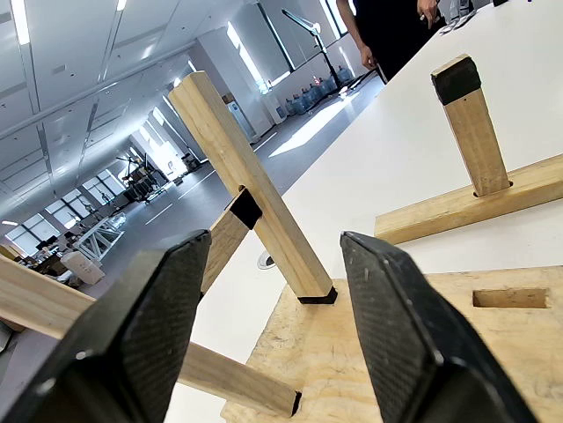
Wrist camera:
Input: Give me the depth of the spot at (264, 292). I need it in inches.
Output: Roughly 13.8 inches.
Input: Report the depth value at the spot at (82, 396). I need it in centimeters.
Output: Roughly 4.7 centimeters.
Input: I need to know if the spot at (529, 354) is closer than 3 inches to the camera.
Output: No.
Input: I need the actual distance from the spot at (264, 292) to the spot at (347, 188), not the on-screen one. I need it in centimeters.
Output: Roughly 23.0 centimeters.
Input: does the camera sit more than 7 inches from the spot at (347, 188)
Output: Yes.
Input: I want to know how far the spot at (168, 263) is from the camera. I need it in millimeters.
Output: Roughly 70 millimeters.
